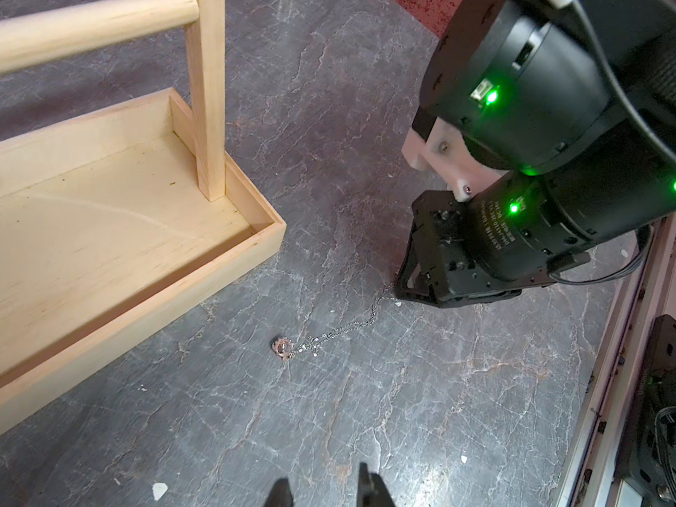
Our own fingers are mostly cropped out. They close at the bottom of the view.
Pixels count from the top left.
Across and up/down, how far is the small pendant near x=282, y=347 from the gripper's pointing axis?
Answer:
Move the gripper 3.5cm to the left and 7.2cm down.
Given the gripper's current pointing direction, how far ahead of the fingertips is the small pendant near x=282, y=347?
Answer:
16.4cm.
